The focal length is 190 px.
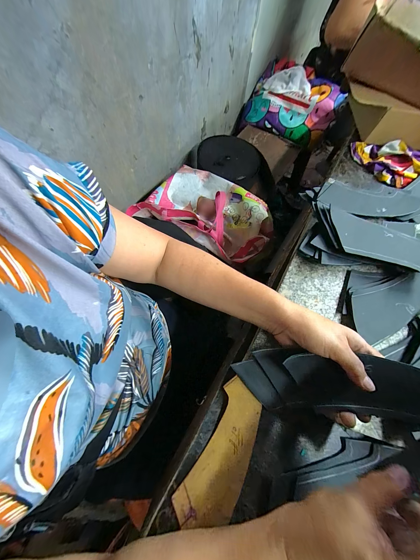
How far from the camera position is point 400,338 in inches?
11.11

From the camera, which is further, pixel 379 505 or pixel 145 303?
pixel 145 303

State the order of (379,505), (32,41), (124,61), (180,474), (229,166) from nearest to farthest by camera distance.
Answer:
(379,505), (180,474), (32,41), (124,61), (229,166)

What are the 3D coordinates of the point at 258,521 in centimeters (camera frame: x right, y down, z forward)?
(4.5, 22.5, 17.7)

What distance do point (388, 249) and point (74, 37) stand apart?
61.2 centimetres

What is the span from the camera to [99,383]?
0.24m

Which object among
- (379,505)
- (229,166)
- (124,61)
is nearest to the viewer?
(379,505)

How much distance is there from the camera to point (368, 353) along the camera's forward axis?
21.7cm

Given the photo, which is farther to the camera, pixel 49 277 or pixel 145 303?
pixel 145 303

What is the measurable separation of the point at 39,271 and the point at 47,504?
312mm

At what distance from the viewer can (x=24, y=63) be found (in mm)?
290

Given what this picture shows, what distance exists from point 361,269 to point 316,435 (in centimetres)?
25.7

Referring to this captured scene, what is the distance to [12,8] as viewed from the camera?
0.26 meters

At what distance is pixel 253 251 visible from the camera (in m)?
0.55

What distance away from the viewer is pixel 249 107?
79.6cm

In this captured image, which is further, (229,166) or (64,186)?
(229,166)

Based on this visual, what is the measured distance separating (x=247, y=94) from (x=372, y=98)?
0.66 metres

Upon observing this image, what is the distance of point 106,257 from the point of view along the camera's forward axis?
22.3 cm

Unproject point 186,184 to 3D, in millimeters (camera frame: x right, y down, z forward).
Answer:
(-73, -296, 592)

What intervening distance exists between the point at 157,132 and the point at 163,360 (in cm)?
63.1

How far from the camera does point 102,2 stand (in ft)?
1.04

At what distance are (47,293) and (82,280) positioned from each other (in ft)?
0.10

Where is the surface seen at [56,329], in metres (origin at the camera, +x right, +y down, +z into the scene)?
(-0.149, 0.048, 0.184)
